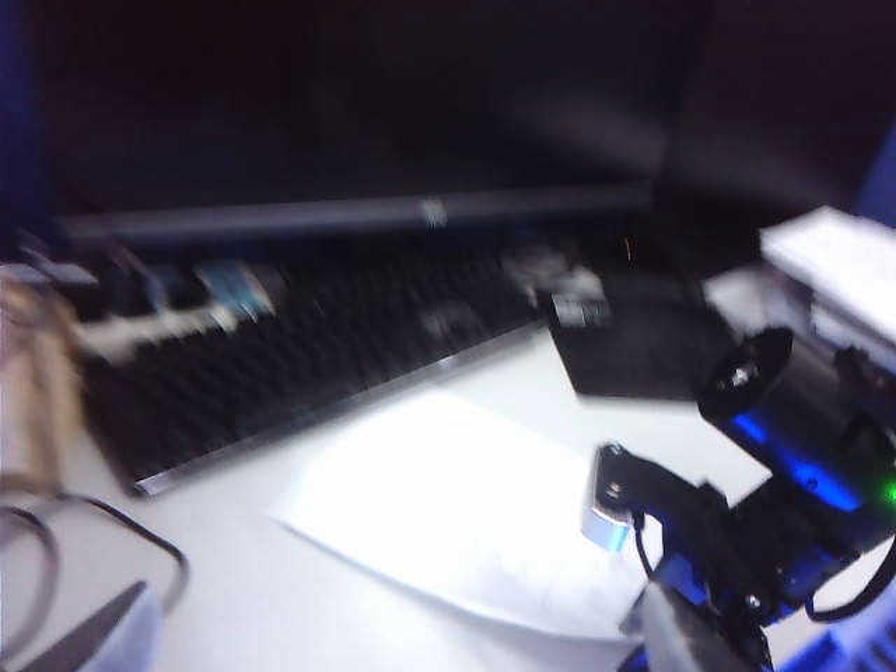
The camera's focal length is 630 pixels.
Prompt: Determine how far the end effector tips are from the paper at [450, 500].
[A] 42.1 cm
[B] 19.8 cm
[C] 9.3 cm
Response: [A] 42.1 cm

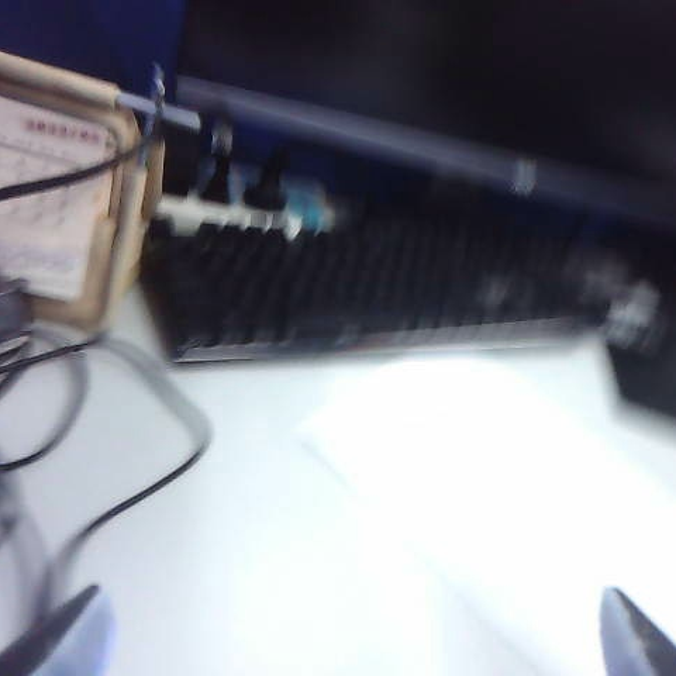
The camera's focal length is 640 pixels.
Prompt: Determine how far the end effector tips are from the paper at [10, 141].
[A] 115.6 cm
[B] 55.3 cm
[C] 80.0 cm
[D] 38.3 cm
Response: [D] 38.3 cm

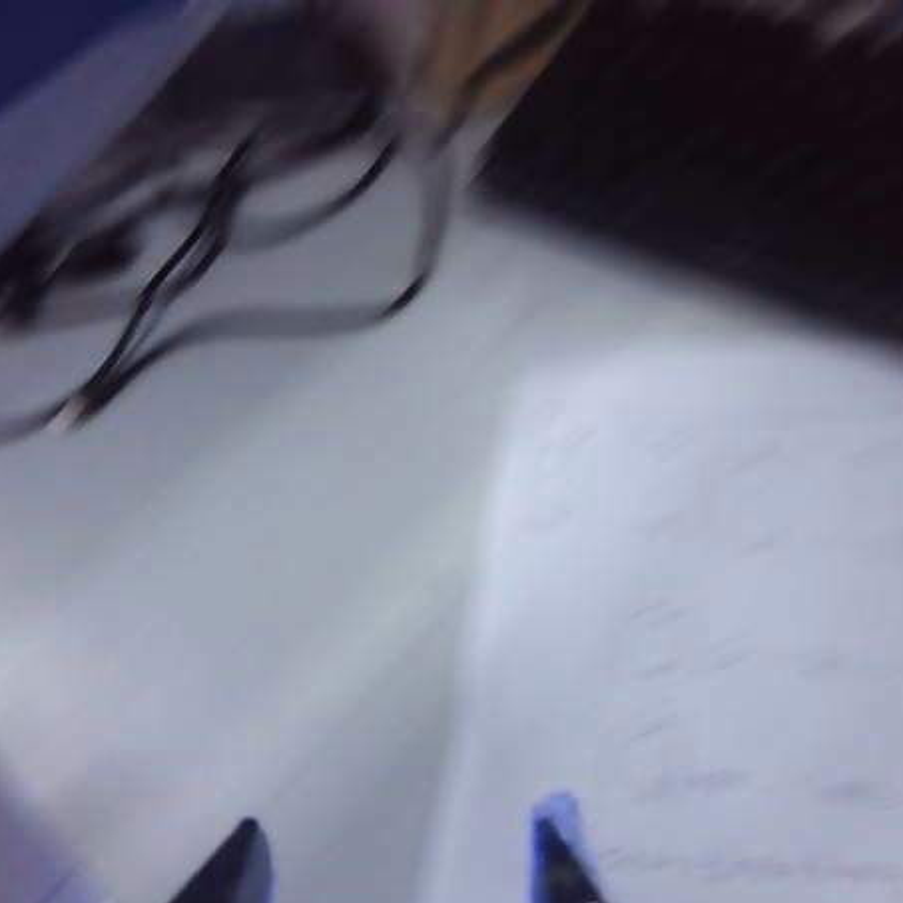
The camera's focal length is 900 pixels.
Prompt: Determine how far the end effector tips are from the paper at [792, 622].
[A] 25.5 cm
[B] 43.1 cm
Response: [A] 25.5 cm

